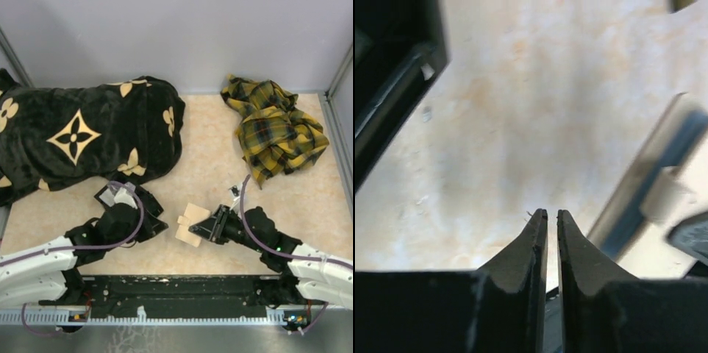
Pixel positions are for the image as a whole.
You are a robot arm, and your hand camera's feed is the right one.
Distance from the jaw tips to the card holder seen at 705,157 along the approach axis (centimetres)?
Around 2.6 centimetres forward.
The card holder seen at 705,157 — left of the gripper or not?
no
